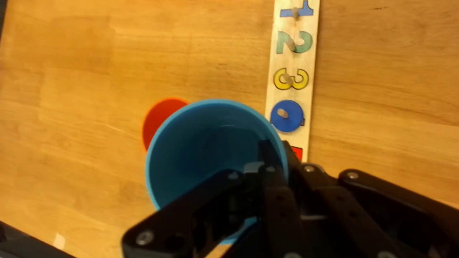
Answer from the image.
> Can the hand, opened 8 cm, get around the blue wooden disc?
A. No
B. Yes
B. Yes
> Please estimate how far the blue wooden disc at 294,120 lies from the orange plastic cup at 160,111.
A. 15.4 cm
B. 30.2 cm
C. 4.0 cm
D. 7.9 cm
A. 15.4 cm
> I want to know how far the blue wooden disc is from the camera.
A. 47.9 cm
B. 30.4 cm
B. 30.4 cm
